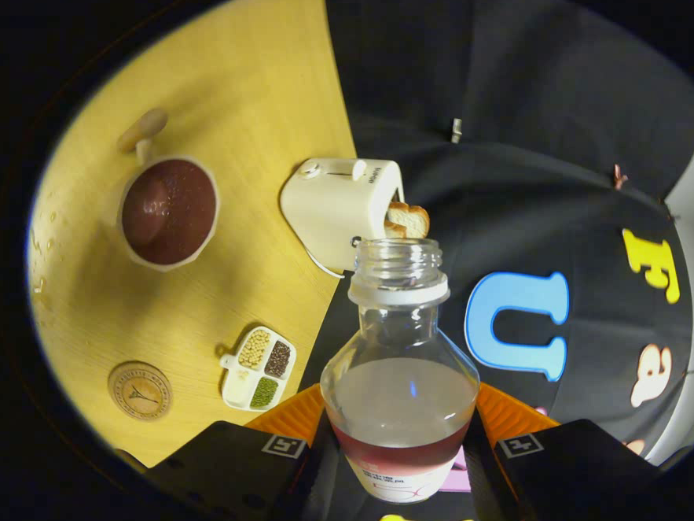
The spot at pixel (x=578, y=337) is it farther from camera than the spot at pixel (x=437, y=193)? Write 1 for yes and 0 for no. 0
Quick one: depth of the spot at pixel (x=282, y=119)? 36.1 cm
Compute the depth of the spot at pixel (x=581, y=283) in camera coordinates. 49.2 cm
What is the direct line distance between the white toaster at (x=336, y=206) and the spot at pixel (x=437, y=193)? 56.6 cm
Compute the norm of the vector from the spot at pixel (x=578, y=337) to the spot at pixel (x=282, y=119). 85.7 cm
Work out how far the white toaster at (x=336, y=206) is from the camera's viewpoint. 33.7 cm
